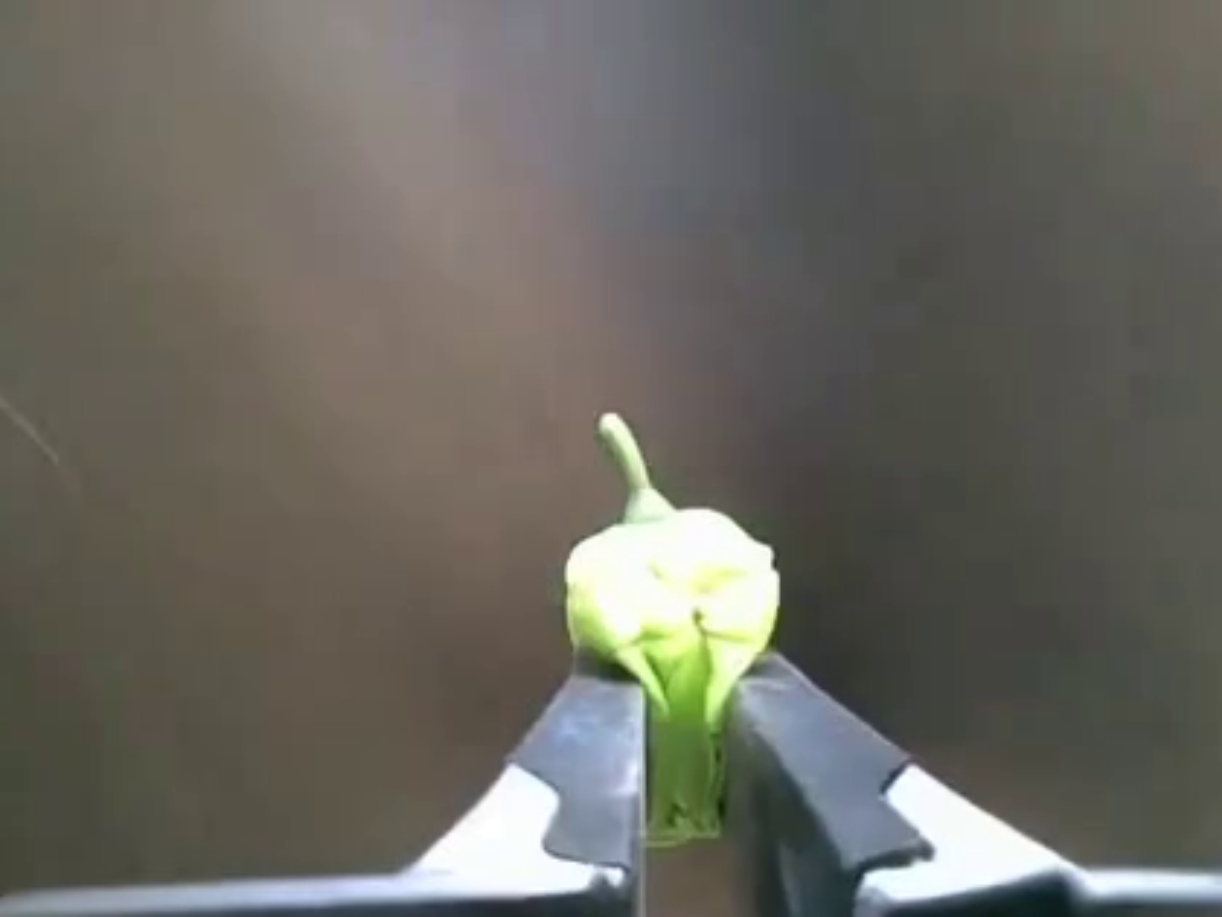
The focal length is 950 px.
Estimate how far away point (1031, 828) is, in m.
0.134
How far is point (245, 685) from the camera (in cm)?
15.1
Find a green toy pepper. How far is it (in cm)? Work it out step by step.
Position in the image: (673, 583)
Opposite edges: (569, 614), (755, 659)
Span in pixels = sqrt((755 - 569)**2 + (659 - 614)**2) = 191 px
True span ~ 2.0 cm
Distance = focal length * true span / span in pixels = 950 * 2.0 / 191 = 9.9 cm
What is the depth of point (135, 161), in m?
0.153
